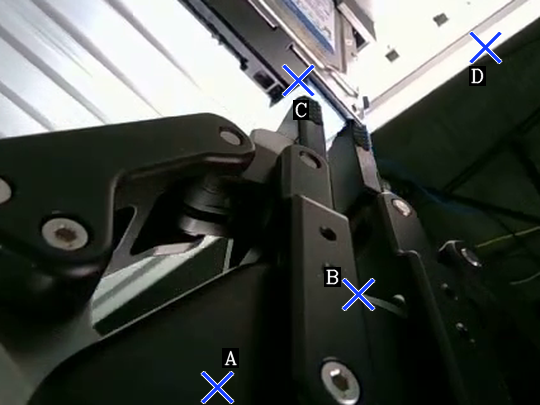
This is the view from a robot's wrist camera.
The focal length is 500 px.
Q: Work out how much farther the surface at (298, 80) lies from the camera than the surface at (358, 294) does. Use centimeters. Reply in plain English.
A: It's 11.3 cm deeper.
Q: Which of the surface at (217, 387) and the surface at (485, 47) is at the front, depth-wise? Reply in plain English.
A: The nearer one is the surface at (217, 387).
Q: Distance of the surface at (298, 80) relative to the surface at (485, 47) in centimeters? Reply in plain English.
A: Looks like 20.2 cm.
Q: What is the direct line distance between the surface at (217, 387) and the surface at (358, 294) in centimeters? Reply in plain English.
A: Around 2.8 cm, point to point.
